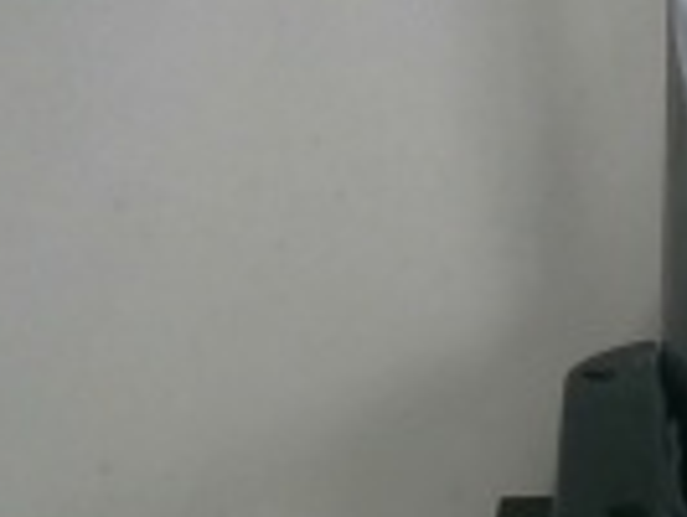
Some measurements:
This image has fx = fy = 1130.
For the log: distance between pixel <369, 379> and the tray located at <54, 204>? [m] Answer in JSON.
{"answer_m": 0.034}
Checking: how far is pixel <503, 374> from my camera right now? [m] Answer in JSON.
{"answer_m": 0.118}
The tray located at <54, 204> is how far from the camera? [m] Answer in JSON.
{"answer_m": 0.119}
Say the depth of pixel <451, 457>. [m] Answer in JSON.
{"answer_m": 0.117}
